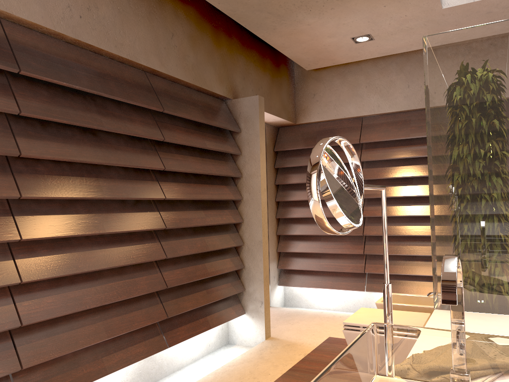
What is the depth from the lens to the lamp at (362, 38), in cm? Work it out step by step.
Edge pixels: (353, 41), (372, 36)
Actual size across the line of sight ≈ 17.5 cm
Apparent size = √((372 − 353)² + (41 − 36)²) = 20 px
Focal length ≈ 440 px
Distance = focal length × actual size ÷ apparent size = 440 × 17.5 ÷ 20 = 385.0 cm
